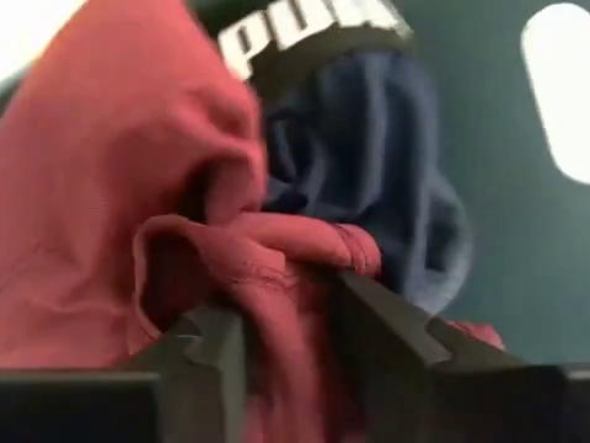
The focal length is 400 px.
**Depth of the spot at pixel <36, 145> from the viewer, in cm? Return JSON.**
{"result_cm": 11.2}

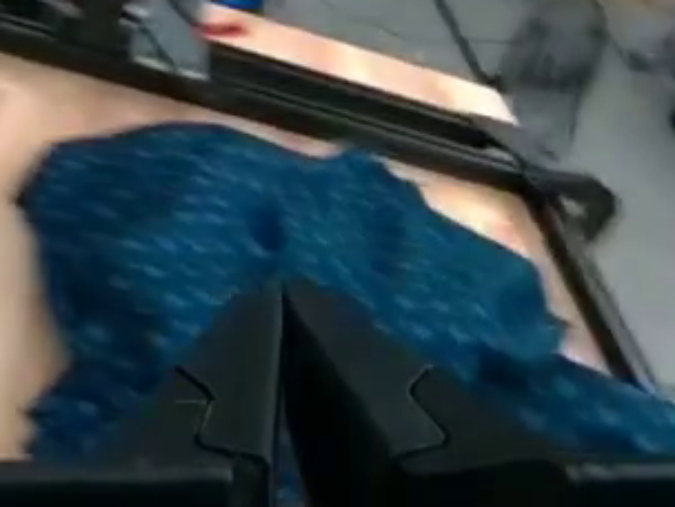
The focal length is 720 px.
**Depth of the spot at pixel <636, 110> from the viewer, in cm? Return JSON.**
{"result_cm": 334.0}

